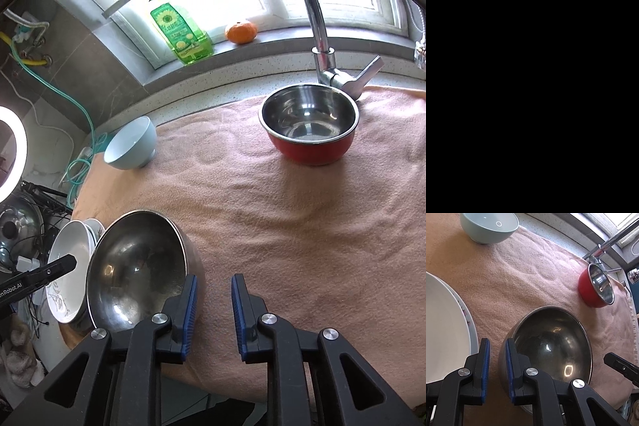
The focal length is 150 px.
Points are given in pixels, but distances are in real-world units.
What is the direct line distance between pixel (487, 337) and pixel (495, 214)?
Around 0.236 metres.
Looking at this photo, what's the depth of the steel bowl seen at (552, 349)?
About 0.204 metres.
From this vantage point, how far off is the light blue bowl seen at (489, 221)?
Approximately 0.241 metres.
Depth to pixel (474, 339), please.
I'd estimate 0.173 metres.
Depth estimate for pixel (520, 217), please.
It's about 0.409 metres away.
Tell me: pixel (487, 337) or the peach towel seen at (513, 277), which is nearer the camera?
That would be pixel (487, 337).
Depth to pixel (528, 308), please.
Around 0.266 metres.
